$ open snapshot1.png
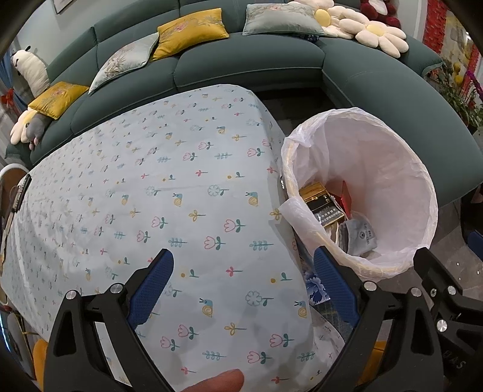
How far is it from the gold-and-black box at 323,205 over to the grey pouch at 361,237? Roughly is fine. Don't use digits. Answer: Ten centimetres
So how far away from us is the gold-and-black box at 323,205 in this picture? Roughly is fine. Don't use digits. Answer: Thirty-two centimetres
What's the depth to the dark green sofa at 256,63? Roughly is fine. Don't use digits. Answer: Sixty-four centimetres
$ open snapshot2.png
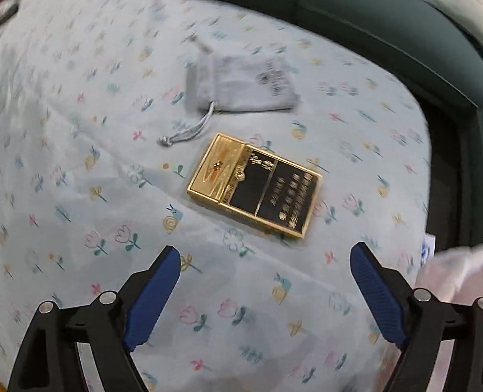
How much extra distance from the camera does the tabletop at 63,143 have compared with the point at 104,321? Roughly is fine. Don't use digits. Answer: Thirteen centimetres
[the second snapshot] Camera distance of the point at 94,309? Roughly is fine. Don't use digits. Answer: Seven centimetres
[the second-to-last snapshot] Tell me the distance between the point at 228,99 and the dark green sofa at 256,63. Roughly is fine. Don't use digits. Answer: Forty-nine centimetres
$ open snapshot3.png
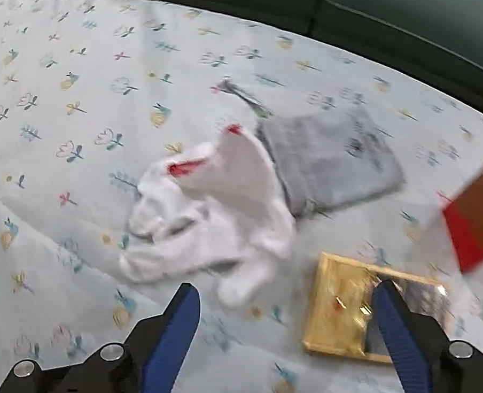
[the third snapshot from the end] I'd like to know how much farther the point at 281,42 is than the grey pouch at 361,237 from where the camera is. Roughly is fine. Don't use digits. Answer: Thirty-three centimetres
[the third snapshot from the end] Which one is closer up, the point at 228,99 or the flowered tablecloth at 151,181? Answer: The flowered tablecloth at 151,181
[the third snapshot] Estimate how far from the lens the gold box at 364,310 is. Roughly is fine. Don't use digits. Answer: Seventeen centimetres
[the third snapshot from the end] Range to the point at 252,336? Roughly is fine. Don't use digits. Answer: Fifteen centimetres
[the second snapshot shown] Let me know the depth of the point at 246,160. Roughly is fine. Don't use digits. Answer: Nineteen centimetres
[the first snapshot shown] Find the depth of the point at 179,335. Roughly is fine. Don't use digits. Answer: Fifteen centimetres
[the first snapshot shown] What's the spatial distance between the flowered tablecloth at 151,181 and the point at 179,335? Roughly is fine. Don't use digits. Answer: Twenty-one centimetres
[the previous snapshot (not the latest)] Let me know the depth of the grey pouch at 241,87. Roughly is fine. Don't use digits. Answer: Twenty-two centimetres
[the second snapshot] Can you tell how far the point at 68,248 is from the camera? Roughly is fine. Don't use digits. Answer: Seventeen centimetres
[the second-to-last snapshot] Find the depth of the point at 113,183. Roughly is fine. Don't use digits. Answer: Nineteen centimetres
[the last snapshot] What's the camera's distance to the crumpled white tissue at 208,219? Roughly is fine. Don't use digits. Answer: Twenty centimetres
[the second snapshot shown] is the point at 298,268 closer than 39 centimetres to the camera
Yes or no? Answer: Yes
